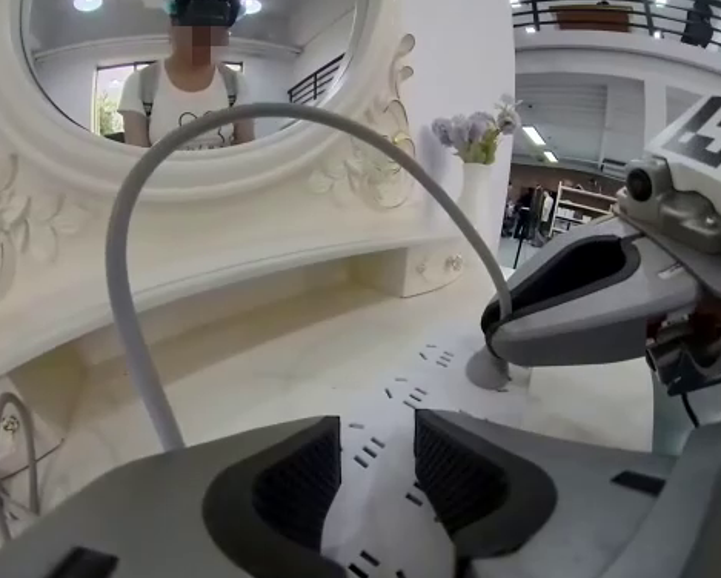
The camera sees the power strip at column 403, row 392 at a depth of 159 mm.
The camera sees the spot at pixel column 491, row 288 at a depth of 353 mm.
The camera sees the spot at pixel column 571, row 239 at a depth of 110 mm.
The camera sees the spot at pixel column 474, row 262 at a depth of 430 mm.
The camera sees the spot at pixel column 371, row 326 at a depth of 252 mm.
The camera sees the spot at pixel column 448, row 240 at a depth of 312 mm.
